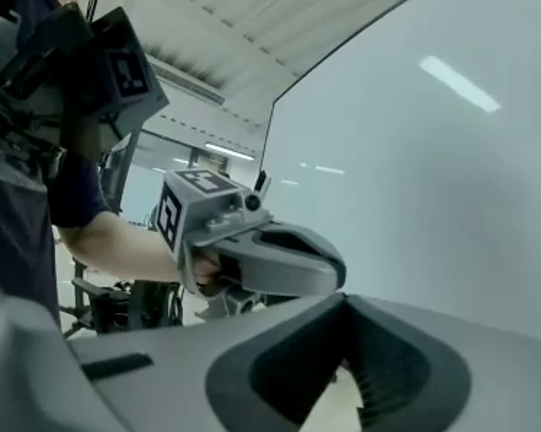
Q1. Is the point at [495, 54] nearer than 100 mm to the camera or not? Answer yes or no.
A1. No.

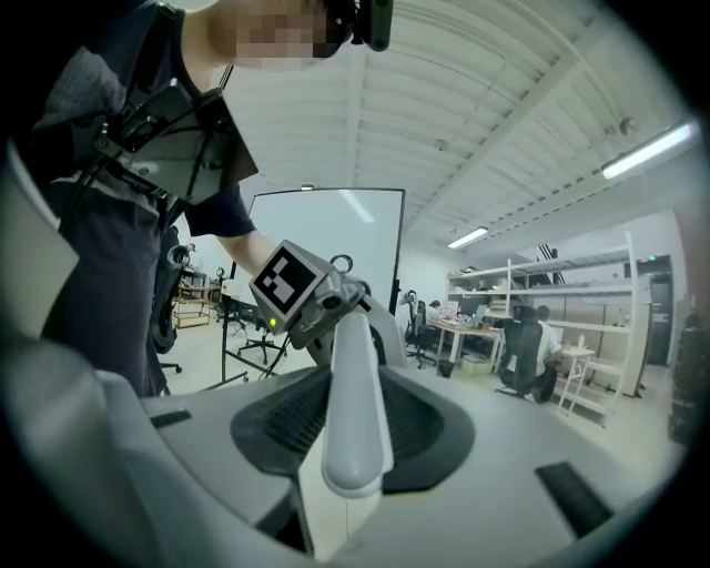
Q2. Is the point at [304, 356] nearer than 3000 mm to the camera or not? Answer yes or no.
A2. Yes.

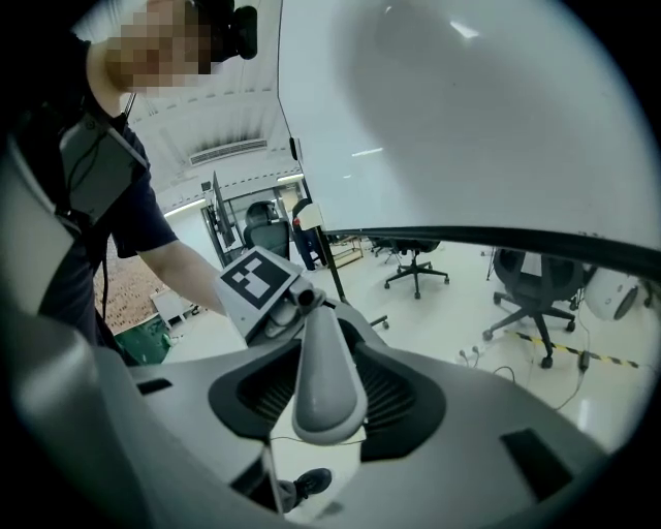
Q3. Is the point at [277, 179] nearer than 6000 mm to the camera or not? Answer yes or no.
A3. Yes.

